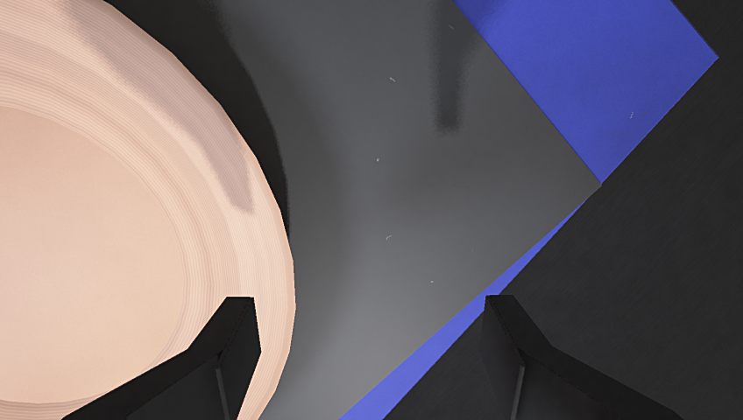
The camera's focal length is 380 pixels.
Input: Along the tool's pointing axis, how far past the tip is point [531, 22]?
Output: 7.0 centimetres
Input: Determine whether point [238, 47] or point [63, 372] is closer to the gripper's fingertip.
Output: Point [238, 47]
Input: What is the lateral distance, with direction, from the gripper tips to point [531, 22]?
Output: Right by 6.3 centimetres
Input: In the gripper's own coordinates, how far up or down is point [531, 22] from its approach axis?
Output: Up by 8.9 centimetres
